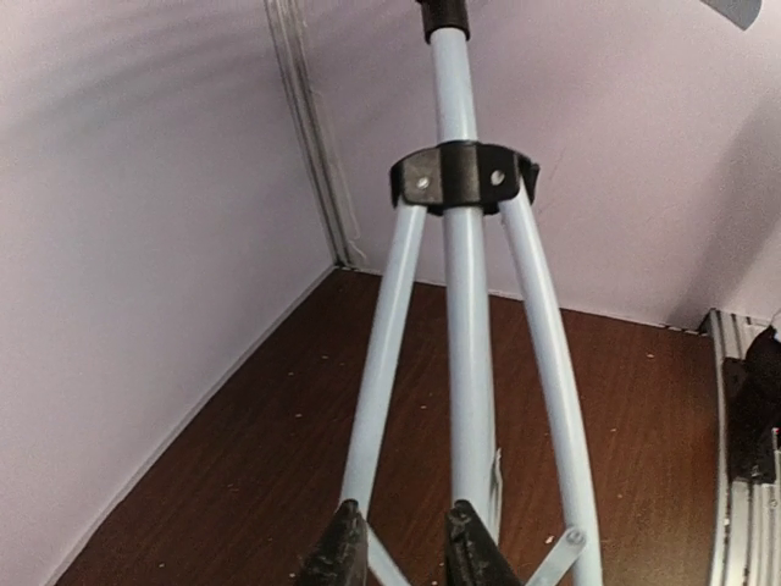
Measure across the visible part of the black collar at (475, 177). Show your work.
True size: about 6.4 cm
Edges: (389, 179), (536, 176)
Size in the image = sqrt((536 - 389)^2 + (179 - 176)^2) = 147 px
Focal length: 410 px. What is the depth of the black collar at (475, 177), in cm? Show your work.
Depth = focal length * true size / size in the image = 410 * 6.4 / 147 = 17.9 cm
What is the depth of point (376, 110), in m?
0.631
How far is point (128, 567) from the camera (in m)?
0.370
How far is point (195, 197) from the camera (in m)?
0.546
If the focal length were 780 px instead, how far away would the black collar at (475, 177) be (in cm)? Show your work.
Depth = focal length * true size / size in the image = 780 * 6.4 / 147 = 34.0 cm
